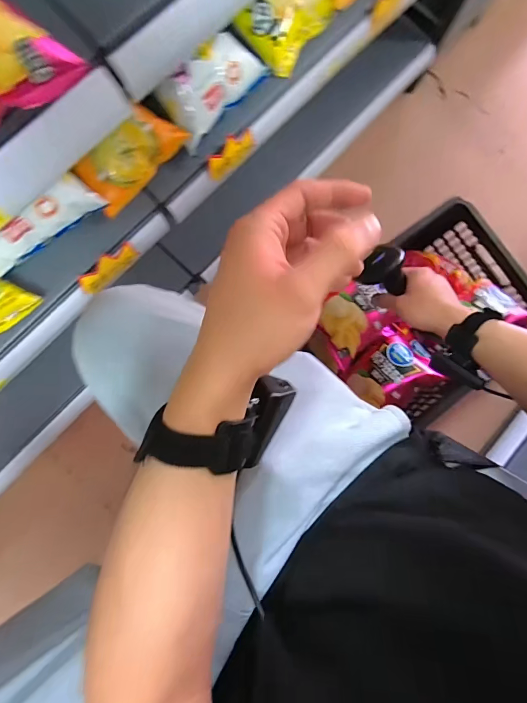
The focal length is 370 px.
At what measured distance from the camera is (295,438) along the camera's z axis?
1.094ft

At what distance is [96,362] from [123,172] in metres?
0.290

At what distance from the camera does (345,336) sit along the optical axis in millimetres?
668

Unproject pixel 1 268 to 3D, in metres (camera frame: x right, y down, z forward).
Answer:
(-0.339, -0.108, 0.483)

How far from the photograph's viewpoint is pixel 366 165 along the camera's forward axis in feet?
4.354

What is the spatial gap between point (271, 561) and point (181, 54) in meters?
0.494

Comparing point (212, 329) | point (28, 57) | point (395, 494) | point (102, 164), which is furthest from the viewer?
point (102, 164)

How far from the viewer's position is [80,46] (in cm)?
31.1

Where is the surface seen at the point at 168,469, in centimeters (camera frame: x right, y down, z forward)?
(-5.7, 7.1, 22.4)

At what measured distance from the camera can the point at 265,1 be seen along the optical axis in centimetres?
50.5

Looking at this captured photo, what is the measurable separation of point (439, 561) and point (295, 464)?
0.128 meters

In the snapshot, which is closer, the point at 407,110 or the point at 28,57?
the point at 28,57

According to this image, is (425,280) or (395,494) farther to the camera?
(425,280)

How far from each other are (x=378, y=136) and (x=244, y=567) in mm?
1386

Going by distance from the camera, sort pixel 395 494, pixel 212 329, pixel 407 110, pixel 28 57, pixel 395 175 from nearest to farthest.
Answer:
pixel 212 329 → pixel 28 57 → pixel 395 494 → pixel 407 110 → pixel 395 175

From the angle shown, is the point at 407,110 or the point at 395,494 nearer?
the point at 395,494

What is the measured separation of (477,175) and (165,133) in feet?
3.925

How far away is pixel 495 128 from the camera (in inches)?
46.94

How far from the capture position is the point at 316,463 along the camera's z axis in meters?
0.334

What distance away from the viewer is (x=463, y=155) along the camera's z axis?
127.0 centimetres

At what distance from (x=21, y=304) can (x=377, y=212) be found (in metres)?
1.310

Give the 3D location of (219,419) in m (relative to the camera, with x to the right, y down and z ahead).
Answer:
(-0.025, 0.040, 0.217)

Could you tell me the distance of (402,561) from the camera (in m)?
0.261
